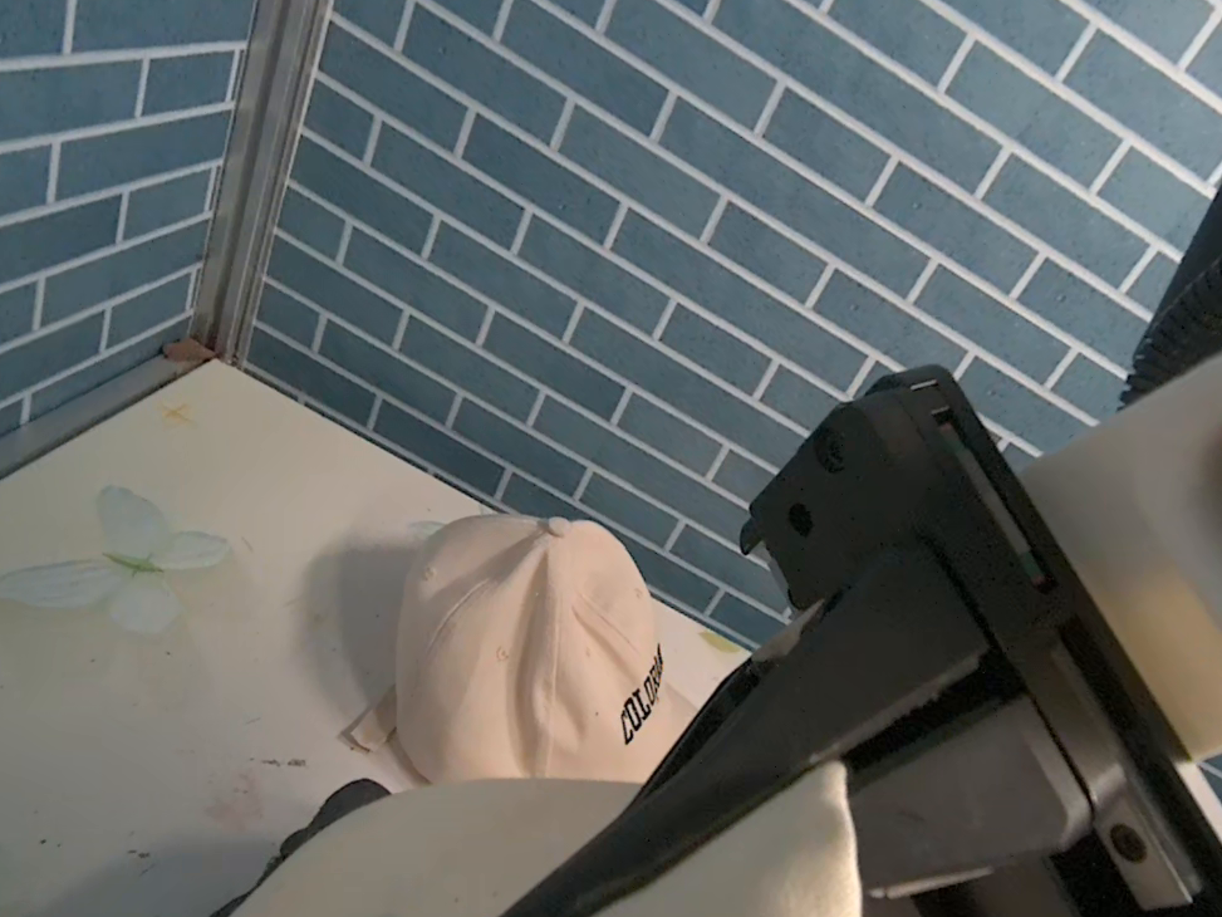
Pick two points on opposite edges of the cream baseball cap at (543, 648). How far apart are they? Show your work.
Actual size ≈ 15.7 cm
Opposite edges: (397, 648), (659, 648)
Size in the image = 659 − 397 = 262 px
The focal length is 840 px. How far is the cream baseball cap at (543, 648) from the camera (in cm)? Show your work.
Depth = focal length × actual size / size in the image = 840 × 15.7 / 262 = 50.3 cm
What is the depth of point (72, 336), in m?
0.558
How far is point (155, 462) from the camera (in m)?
0.554
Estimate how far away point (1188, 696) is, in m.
0.128
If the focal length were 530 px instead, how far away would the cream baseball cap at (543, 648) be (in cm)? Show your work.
Depth = focal length × actual size / size in the image = 530 × 15.7 / 262 = 31.8 cm
